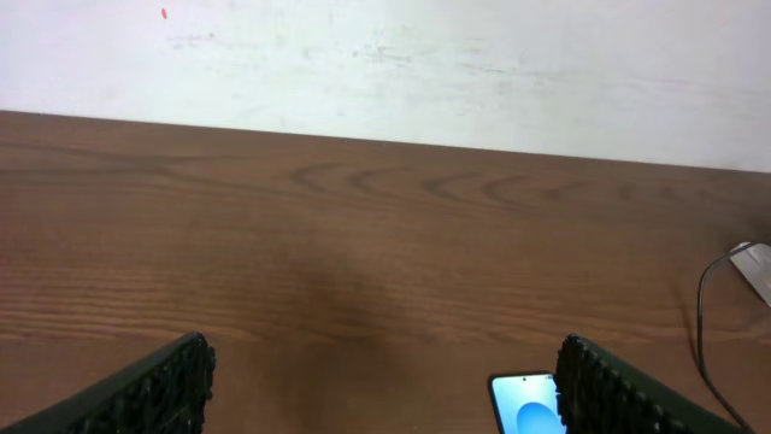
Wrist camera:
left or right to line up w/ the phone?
right
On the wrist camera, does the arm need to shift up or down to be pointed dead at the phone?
down
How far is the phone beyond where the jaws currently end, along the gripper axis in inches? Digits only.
7.9
